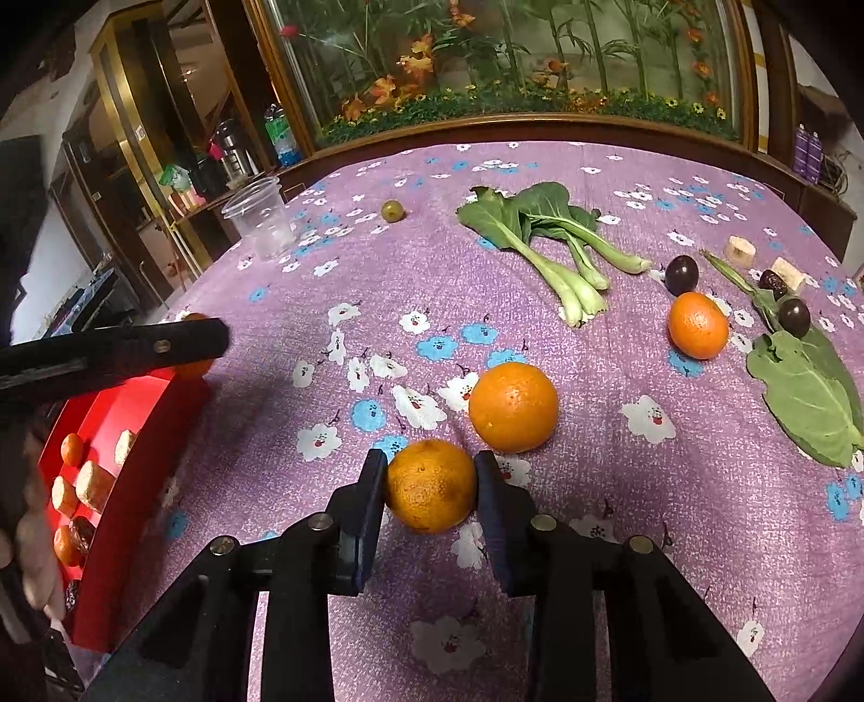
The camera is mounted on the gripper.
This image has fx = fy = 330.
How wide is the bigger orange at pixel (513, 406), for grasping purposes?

~3.5 cm

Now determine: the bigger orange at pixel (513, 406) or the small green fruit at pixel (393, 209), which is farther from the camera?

the small green fruit

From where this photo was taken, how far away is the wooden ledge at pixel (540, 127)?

~84.8 cm

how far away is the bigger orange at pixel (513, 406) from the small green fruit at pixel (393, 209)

~27.0 cm

